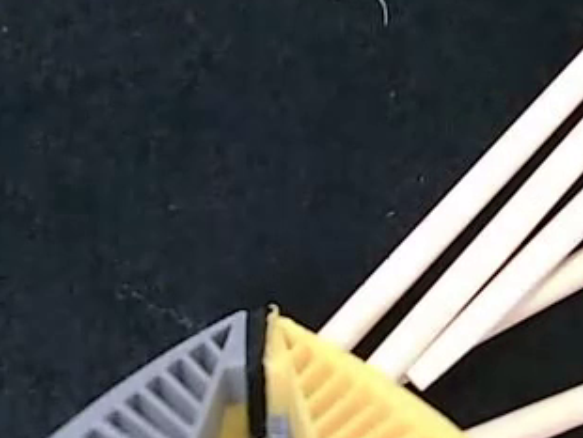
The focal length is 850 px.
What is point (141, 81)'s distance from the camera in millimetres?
136

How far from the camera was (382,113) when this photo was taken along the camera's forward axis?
0.453 ft

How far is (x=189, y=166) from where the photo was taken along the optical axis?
13.6 cm

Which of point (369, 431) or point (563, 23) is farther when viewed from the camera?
point (563, 23)

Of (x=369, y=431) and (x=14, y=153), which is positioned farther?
(x=14, y=153)

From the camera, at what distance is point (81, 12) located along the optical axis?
0.136 m

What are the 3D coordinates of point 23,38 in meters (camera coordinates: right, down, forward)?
(-0.042, -0.029, 0.136)

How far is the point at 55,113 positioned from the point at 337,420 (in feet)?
0.219

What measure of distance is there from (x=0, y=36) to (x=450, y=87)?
0.072 metres

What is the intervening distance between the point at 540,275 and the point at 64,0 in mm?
87

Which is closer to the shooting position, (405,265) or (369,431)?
(369,431)

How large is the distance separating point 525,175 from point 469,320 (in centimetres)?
2.5

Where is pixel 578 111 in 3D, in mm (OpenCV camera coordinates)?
(47, -17, 138)

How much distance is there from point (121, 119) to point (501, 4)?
0.213ft

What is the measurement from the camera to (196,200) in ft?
0.445

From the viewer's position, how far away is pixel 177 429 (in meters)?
0.102

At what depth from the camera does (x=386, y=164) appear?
13.8 centimetres

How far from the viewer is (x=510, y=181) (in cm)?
13.7

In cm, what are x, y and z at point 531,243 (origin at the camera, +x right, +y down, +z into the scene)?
(3.8, 0.4, 13.4)

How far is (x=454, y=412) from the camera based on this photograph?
0.137m
